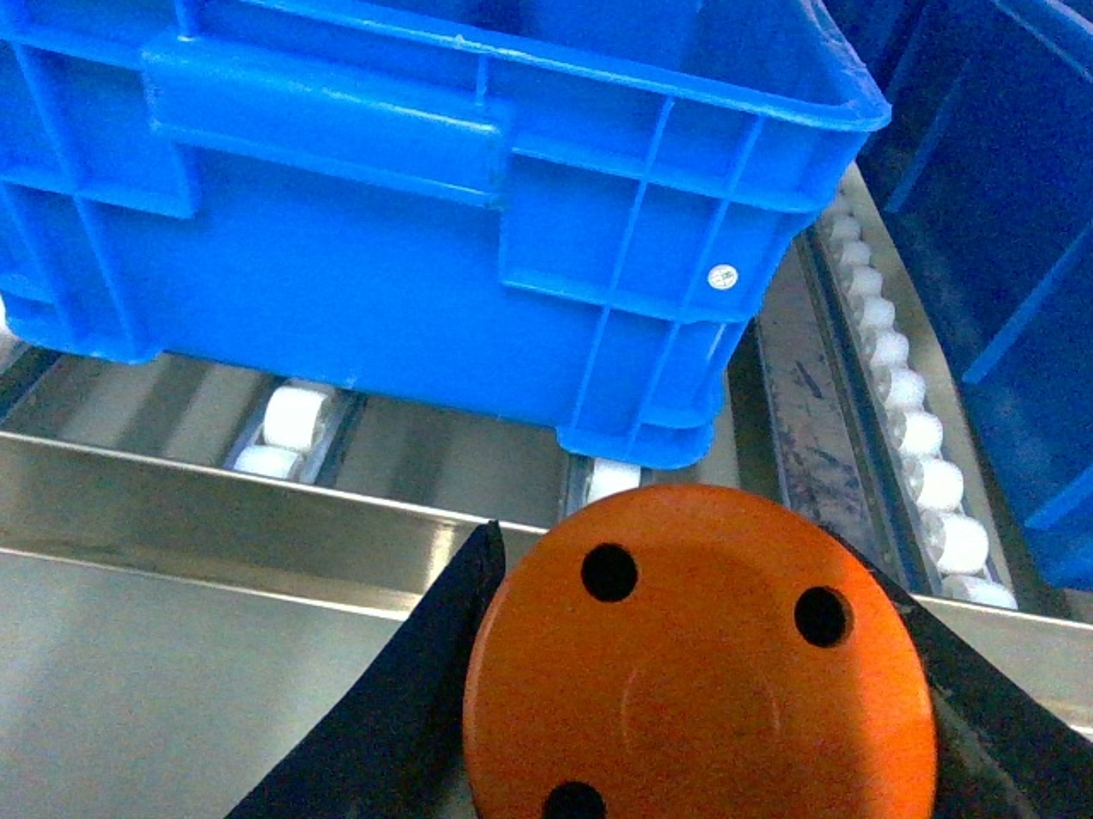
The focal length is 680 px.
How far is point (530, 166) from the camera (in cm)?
20.6
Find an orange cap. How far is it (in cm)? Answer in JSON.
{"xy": [689, 656], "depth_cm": 6.5}
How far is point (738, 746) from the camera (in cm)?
6.3
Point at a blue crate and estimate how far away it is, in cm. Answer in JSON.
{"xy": [472, 205], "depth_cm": 21.7}
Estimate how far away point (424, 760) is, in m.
0.061
